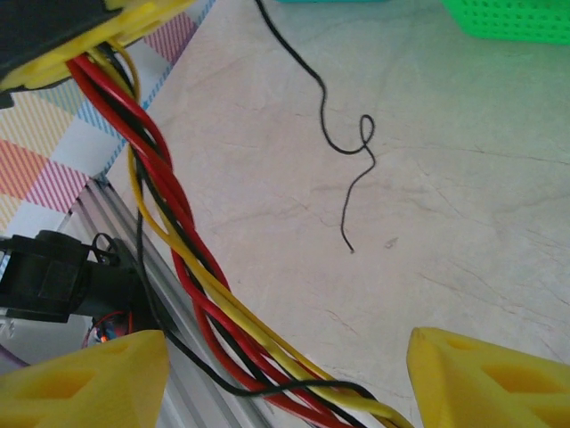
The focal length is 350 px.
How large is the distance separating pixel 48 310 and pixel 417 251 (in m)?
0.341

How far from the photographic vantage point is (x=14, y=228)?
618 millimetres

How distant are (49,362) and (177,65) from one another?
0.613 m

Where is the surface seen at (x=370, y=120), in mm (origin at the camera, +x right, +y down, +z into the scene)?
(82, -86, 317)

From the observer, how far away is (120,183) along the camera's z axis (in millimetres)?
574

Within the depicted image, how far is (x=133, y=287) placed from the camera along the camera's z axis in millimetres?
423

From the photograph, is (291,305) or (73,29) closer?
(73,29)

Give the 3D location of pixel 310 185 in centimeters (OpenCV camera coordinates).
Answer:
(2.8, -2.8, 33.3)

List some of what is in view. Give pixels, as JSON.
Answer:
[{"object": "loose thin black wire", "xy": [348, 152]}]

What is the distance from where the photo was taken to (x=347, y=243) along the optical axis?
288 millimetres

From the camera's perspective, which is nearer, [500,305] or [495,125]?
[500,305]

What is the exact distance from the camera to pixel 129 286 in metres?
0.419

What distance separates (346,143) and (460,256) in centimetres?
14.4

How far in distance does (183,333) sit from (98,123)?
45.1 centimetres

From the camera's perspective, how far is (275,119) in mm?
396

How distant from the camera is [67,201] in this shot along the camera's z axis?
0.654 meters

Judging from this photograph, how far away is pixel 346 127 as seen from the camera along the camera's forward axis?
0.332 m

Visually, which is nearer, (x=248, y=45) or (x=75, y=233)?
(x=248, y=45)
